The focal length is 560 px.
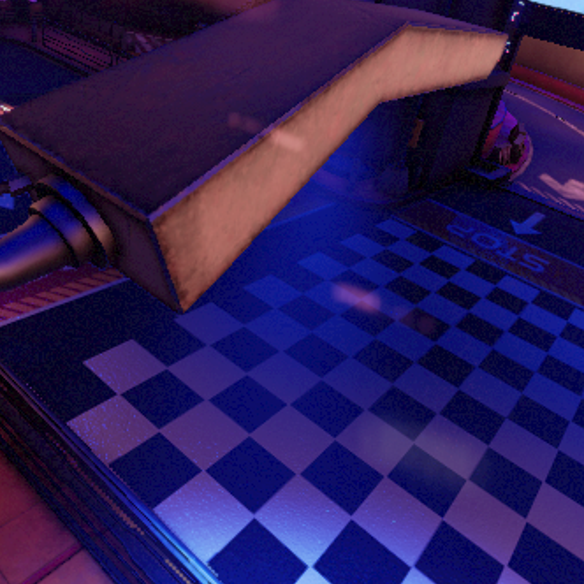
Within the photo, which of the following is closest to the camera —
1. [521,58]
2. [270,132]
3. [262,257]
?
[270,132]

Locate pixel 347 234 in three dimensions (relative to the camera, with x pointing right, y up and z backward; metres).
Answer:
(1.51, 1.61, -14.92)

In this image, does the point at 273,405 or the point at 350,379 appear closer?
the point at 273,405

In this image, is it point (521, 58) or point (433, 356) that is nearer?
point (433, 356)

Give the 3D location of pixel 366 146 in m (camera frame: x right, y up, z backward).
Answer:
(2.75, 5.34, -19.74)

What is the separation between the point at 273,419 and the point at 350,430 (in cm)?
122

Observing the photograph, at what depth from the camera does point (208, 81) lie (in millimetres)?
959

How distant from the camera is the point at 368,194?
56.4 ft

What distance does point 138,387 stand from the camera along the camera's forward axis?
8.99 meters

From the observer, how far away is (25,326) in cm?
963

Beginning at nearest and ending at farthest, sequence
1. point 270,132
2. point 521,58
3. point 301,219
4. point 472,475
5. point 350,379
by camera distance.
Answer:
point 270,132 < point 472,475 < point 350,379 < point 301,219 < point 521,58

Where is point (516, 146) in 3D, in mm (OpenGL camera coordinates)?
(9929, 6466, -23699)

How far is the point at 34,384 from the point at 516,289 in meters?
11.1

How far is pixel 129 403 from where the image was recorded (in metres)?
8.70

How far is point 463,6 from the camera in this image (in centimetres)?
1636

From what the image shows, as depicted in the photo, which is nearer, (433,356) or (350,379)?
(350,379)

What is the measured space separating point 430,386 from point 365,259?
440cm

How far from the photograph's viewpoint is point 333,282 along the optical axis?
12.7 m

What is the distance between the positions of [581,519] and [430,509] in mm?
2331

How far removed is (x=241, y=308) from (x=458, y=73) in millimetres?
9931

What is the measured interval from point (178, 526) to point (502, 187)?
17.8 m

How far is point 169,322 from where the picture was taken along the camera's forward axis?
10.4 meters

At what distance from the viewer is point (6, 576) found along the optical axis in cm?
631
